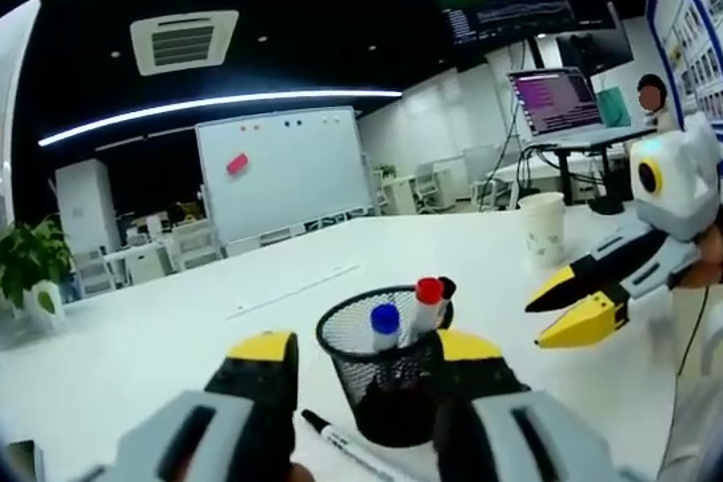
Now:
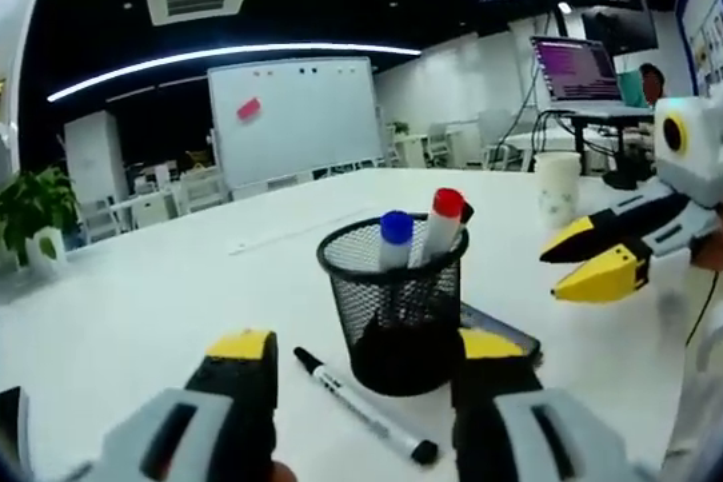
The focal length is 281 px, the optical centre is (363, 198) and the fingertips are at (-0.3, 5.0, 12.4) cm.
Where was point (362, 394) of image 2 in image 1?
[368, 449]
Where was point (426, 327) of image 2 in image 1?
[420, 384]
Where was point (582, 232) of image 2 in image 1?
[564, 282]
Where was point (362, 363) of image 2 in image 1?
[365, 421]
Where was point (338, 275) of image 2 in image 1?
[337, 355]
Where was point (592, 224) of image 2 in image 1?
[573, 273]
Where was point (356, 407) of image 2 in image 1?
[364, 461]
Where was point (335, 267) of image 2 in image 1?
[333, 348]
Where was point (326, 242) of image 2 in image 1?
[323, 320]
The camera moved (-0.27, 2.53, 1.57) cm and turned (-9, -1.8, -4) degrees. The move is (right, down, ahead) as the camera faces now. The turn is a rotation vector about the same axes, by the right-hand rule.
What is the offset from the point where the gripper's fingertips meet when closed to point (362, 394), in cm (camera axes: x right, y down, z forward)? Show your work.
In image 1: (368, 449)
Lens distortion: too large to triangulate
Depth by eye ≈ 15.2 cm
Right of the camera ≈ -0.1 cm
Down from the camera ≈ 13.0 cm
Offset = (right, down, depth) − fingertips = (-0.1, 13.0, 15.2) − (-0.3, 5.0, 12.4) = (0.2, 8.0, 2.8) cm
Would the fingertips close on that exact spot? no
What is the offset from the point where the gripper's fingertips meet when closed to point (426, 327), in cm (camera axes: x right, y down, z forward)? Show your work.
In image 1: (420, 384)
Lens distortion: too large to triangulate
Depth by eye ≈ 13.4 cm
Right of the camera ≈ 3.3 cm
Down from the camera ≈ 6.8 cm
Offset = (right, down, depth) − fingertips = (3.3, 6.8, 13.4) − (-0.3, 5.0, 12.4) = (3.6, 1.8, 1.0) cm
Would the fingertips close on that exact spot? maybe
